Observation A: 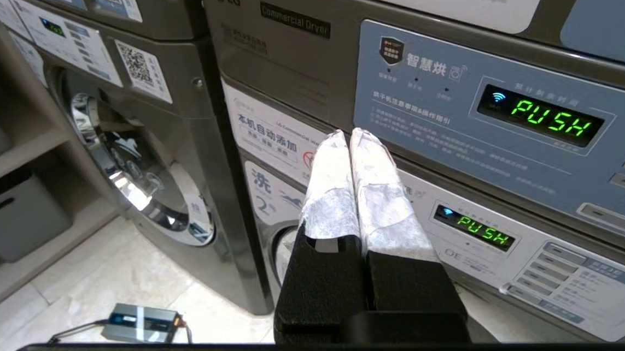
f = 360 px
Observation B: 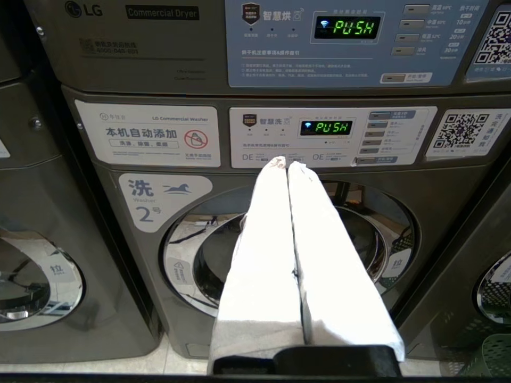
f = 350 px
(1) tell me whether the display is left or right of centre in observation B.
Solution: right
